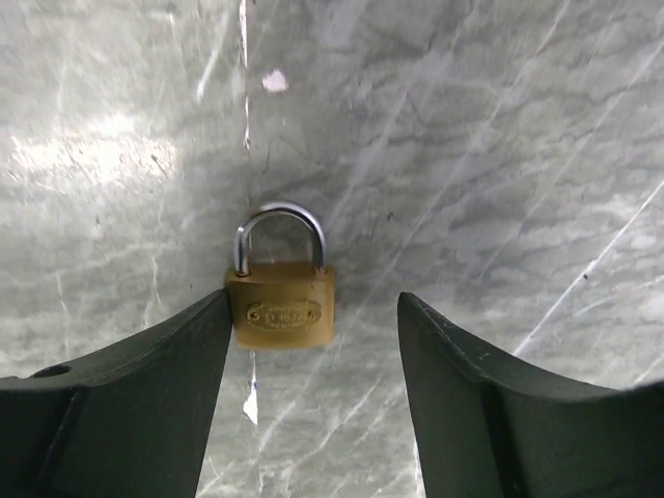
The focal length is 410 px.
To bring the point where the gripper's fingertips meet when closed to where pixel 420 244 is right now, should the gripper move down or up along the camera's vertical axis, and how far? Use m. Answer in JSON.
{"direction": "up", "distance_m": 0.020}

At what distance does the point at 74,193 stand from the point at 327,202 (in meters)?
0.080

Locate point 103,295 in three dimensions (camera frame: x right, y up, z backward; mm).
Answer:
(-83, -16, -147)

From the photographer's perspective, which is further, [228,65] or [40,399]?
[228,65]

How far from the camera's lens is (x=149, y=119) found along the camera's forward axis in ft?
0.386

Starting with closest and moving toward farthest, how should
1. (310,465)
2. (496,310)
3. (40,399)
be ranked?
(40,399), (496,310), (310,465)

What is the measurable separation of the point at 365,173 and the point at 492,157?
4.3 centimetres

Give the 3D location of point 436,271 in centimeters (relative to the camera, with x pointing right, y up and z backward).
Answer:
(4.1, -0.8, -15.6)

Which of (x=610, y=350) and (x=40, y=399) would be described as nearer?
(x=40, y=399)

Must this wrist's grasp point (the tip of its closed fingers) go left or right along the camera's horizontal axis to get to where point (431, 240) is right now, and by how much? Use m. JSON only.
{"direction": "right", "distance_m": 0.043}

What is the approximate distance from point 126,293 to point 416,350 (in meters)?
0.105

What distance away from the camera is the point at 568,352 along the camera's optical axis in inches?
7.38

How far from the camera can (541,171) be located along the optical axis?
13.9 centimetres

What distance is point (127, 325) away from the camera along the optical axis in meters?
0.155

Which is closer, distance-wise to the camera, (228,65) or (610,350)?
(228,65)

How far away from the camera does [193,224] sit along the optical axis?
0.446 feet

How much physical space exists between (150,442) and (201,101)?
8.9 centimetres

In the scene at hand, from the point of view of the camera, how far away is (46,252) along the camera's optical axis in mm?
136

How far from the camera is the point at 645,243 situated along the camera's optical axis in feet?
0.521

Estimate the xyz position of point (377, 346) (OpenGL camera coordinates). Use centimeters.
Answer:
(2.0, -4.0, -17.3)

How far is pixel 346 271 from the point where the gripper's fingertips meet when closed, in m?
0.016

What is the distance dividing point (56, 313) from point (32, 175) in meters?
0.054

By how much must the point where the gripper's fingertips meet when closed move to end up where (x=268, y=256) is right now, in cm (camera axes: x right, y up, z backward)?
(-1.6, 1.6, 0.4)

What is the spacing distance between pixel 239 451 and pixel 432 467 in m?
0.133

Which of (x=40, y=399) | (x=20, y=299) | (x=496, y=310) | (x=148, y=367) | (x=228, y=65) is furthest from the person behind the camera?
(x=496, y=310)

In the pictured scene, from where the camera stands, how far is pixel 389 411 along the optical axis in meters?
0.196

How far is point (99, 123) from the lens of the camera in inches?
4.60
